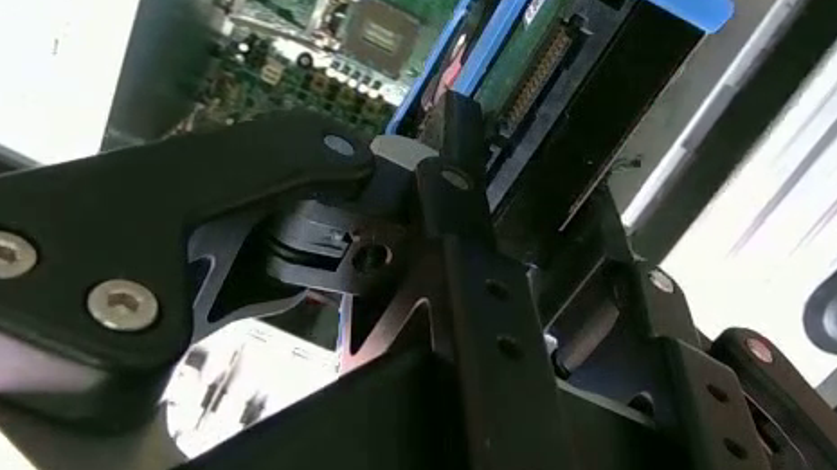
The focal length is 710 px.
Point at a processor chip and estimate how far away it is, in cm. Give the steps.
Location: (378, 31)
Opposite edges: (349, 20), (410, 51)
Apparent size = √((410 − 349)² + (51 − 20)²) = 68 px
True size ≈ 4.2 cm
Distance = focal length × true size ÷ apparent size = 710 × 4.2 ÷ 68 = 43.9 cm
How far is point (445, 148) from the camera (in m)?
0.129
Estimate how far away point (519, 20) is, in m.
0.149
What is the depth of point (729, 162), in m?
0.302
